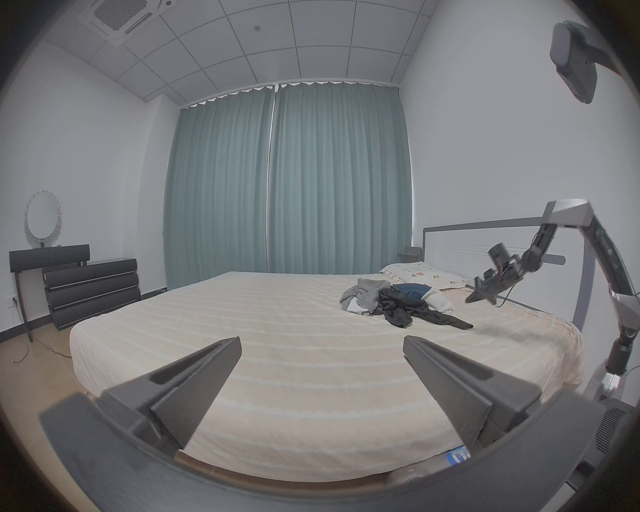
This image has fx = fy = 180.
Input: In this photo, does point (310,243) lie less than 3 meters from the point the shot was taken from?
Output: yes
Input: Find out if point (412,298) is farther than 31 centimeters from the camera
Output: yes
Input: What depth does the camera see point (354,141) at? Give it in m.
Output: ~1.832 meters
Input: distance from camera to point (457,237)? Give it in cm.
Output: ~108.9 centimeters
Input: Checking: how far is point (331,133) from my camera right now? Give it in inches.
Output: ~72.0 inches
